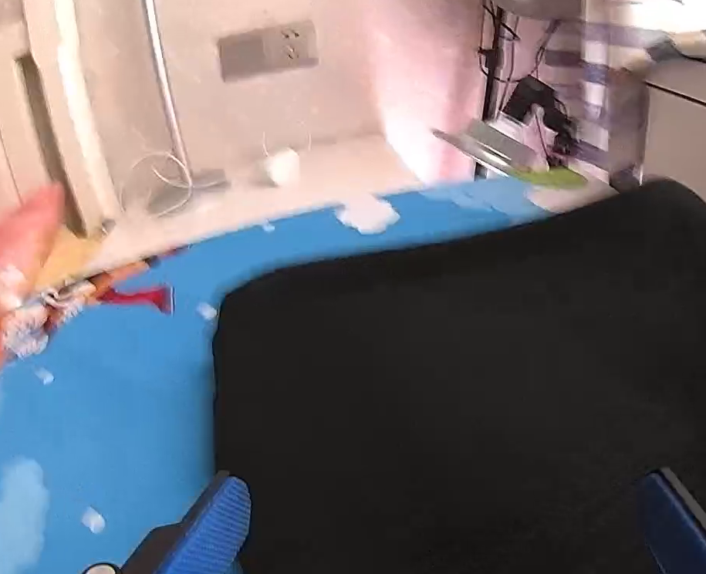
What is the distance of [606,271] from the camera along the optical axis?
0.228 meters

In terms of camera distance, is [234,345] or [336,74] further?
[336,74]

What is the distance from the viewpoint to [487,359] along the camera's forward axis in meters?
0.203

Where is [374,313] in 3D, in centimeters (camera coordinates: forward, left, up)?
(24.1, -1.1, -1.3)

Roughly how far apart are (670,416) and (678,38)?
1.125ft

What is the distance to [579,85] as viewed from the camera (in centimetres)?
66.4

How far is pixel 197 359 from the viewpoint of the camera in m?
0.328

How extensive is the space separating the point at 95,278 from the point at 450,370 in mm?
443

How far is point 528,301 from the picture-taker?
0.225 m

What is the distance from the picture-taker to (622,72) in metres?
0.386

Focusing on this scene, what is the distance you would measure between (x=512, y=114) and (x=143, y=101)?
638 mm

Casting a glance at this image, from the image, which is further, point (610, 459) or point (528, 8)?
point (528, 8)

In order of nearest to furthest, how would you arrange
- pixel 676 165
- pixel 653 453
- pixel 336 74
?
pixel 653 453 < pixel 676 165 < pixel 336 74

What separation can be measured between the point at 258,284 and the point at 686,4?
0.580 m

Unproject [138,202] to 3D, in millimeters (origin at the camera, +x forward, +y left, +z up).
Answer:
(813, 400, 161)

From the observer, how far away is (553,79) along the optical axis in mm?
696

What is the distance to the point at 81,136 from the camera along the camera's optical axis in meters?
0.729

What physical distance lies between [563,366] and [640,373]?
35mm

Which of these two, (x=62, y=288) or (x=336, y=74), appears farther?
(x=336, y=74)

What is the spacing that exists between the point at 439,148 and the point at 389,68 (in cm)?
19.3

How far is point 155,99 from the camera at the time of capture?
0.777 metres

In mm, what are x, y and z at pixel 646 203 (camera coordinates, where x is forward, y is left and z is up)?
(249, -175, 56)

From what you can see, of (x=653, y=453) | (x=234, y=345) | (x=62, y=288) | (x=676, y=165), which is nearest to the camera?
(x=653, y=453)
